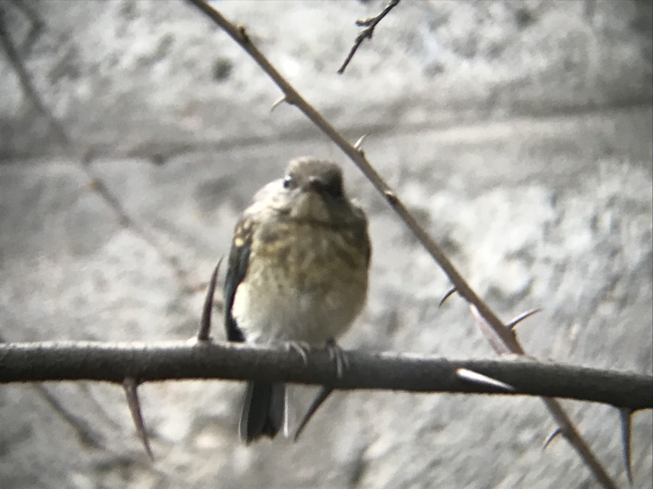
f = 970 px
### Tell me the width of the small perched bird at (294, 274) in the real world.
5.3 centimeters

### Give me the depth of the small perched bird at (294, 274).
35.5 centimeters

